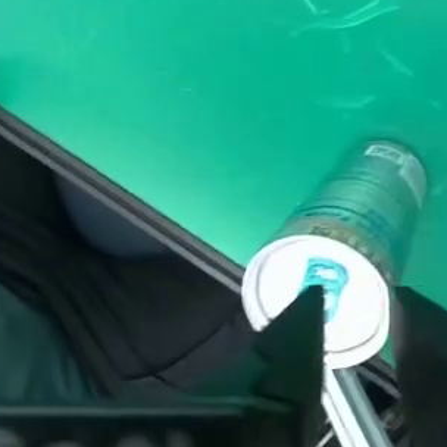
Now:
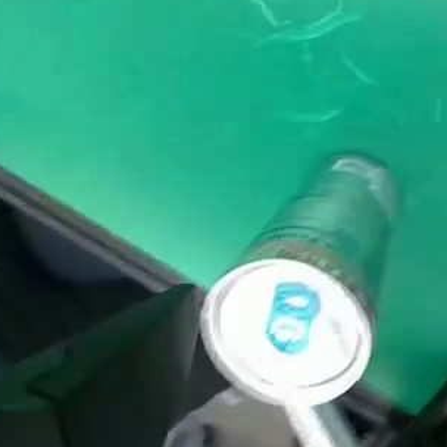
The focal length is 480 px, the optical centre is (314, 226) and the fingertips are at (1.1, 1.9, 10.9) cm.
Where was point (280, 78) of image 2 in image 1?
[318, 65]
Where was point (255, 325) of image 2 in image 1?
[288, 293]
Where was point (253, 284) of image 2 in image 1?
[288, 257]
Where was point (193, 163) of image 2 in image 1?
[234, 145]
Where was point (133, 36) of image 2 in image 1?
[182, 22]
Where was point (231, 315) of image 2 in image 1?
[270, 285]
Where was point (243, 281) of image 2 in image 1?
[279, 253]
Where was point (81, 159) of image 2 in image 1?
[130, 137]
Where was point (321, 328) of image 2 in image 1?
[348, 300]
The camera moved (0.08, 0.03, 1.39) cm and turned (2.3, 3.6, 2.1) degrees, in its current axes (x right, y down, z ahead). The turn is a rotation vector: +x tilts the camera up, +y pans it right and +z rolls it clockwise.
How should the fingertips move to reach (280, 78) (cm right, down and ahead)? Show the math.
Match in image 1: (318, 65)
Lens distortion: small
Without the rotation = (318, 65) rotated by (-2.3, -3.6, -2.1) degrees = (282, 86)
Parallax in y = 86 - 78 = 8 px, too small to triangulate
Estimated depth ~ 25.3 cm
Right of the camera = (x - centre x) * depth / focal length = (280 - 314) * 25.3 / 480 = -1.8 cm
Down from the camera = (y - centre y) * depth / focal length = (78 - 226) * 25.3 / 480 = -7.8 cm
From the fingertips = (right, down, depth) - fingertips = (-1.8, -7.8, 25.3) - (1.1, 1.9, 10.9) = (-2.9, -9.7, 14.4) cm
Between the fingers? no
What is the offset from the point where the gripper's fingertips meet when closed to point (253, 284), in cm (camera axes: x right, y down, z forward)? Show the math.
Match in image 1: (288, 257)
Lens distortion: small
Without the rotation = (288, 257) rotated by (-2.3, -3.6, -2.1) degrees = (259, 278)
Parallax in x = 259 - 253 = 6 px, too small to triangulate
Estimated depth ~ 15.7 cm
Right of the camera = (x - centre x) * depth / focal length = (253 - 314) * 15.7 / 480 = -2.0 cm
Down from the camera = (y - centre y) * depth / focal length = (284 - 226) * 15.7 / 480 = 1.9 cm
From the fingertips = (right, down, depth) - fingertips = (-2.0, 1.9, 15.7) - (1.1, 1.9, 10.9) = (-3.1, 0.0, 4.8) cm
Between the fingers? no
